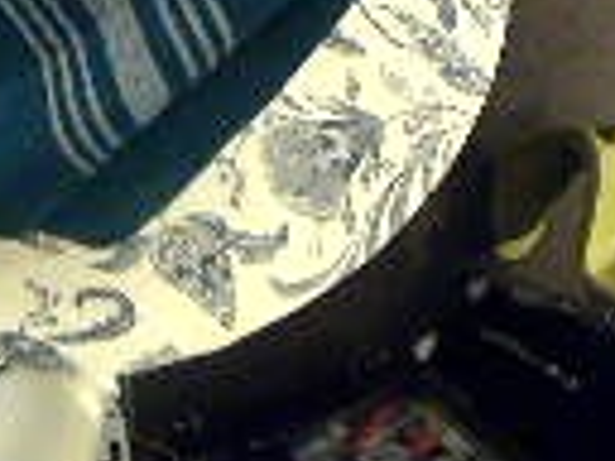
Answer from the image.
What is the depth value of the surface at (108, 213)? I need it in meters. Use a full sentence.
The range from the camera to the surface at (108, 213) is 0.17 meters.
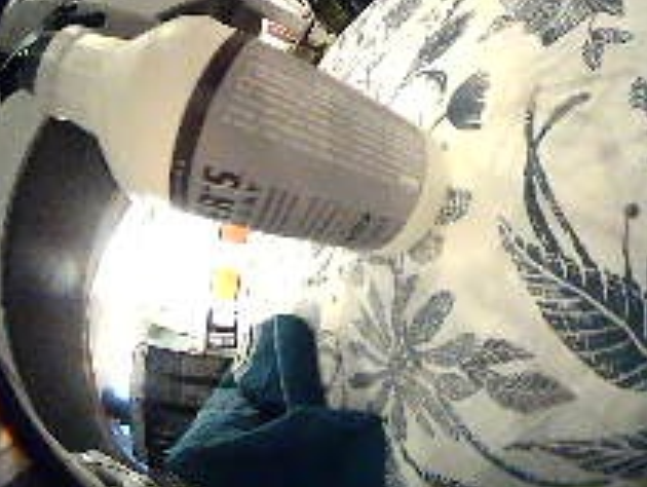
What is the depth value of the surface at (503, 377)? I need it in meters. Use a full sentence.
The range from the camera to the surface at (503, 377) is 0.07 meters.
